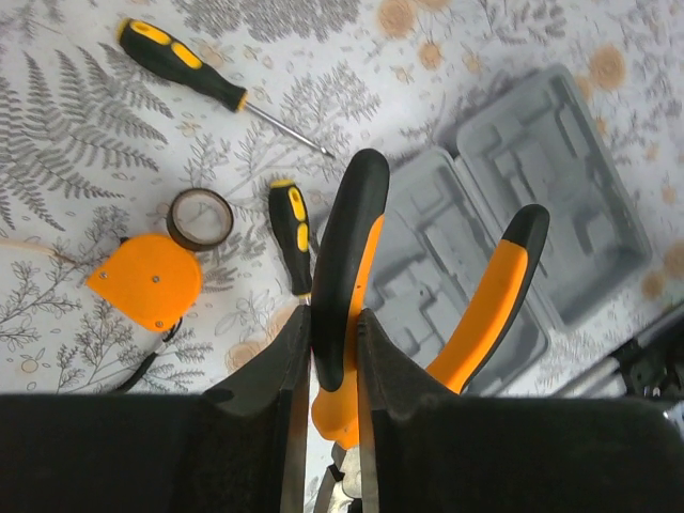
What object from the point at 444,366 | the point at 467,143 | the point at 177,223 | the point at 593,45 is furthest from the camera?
the point at 593,45

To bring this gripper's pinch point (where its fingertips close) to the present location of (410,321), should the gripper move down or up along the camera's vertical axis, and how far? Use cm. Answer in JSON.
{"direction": "down", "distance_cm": 2.8}

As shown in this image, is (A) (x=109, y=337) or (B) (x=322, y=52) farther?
(B) (x=322, y=52)

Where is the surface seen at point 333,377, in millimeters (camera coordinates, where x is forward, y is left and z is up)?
(140, 4, -39)

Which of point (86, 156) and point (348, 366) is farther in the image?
point (86, 156)

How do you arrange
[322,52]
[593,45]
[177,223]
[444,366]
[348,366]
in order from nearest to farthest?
[348,366]
[444,366]
[177,223]
[322,52]
[593,45]

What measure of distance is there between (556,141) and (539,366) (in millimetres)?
199

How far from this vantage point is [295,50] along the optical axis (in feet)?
0.977

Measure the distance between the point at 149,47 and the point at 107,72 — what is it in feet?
0.128

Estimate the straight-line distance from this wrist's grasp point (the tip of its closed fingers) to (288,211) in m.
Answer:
0.147

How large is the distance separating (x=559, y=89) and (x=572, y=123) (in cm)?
3.0

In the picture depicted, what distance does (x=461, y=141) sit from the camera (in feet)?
1.026

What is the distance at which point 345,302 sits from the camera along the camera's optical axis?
13.0 centimetres

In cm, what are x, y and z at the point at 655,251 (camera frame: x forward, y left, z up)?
(40.3, -30.5, 1.0)

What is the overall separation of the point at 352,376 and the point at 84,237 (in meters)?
0.225

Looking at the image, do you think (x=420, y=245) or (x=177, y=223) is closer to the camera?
(x=177, y=223)

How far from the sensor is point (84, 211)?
272 mm

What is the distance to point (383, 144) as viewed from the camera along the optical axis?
0.321 m

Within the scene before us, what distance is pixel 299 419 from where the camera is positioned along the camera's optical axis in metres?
0.080

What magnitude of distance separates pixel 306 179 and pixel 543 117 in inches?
8.16

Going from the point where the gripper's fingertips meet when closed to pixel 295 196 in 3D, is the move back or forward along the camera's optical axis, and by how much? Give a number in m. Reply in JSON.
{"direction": "forward", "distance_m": 0.133}

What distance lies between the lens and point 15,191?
0.261 m

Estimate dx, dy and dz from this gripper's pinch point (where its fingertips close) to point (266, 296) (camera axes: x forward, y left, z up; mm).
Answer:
(158, 54, -7)

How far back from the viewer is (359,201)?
0.125 meters

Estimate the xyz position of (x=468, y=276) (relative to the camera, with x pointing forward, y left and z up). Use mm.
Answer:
(336, -100, -12)

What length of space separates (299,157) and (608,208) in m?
0.277

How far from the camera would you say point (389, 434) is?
4.6 cm
